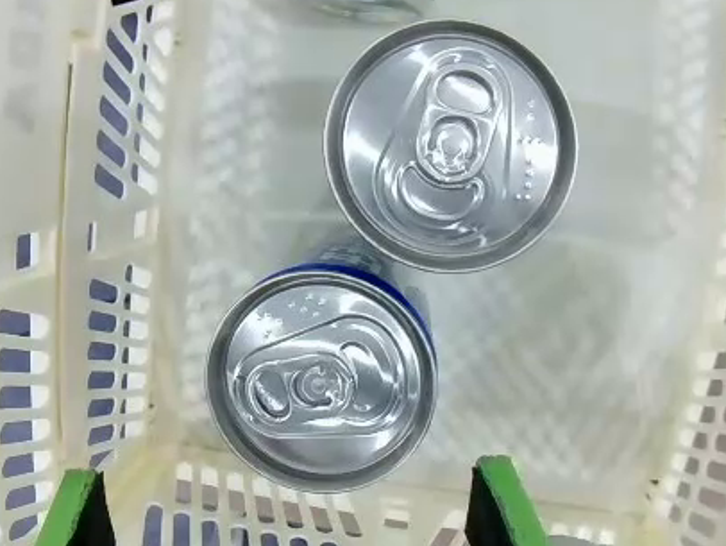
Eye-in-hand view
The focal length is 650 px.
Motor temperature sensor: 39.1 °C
What is the depth value of the spot at pixel (531, 92)? Use mm.
127 mm, roughly.

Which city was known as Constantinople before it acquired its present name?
Istanbul was formerly known as Constantinople.

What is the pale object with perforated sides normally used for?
It is normally used for holding and carrying items.

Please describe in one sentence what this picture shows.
The picture shows, from above, unopened metal drink cans standing in a white plastic basket, with green-tipped gripper fingers at the lower edge.

How far does the camera sit from the spot at pixel (624, 351)? Use mm.
Looks like 265 mm.

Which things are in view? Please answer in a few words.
Drink cans, a plastic basket, gripper fingers

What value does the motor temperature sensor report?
The motor temperature sensor reports 39.1 °C.

What is the depth value of the basket floor at (614, 219)? Use mm.
Around 256 mm.

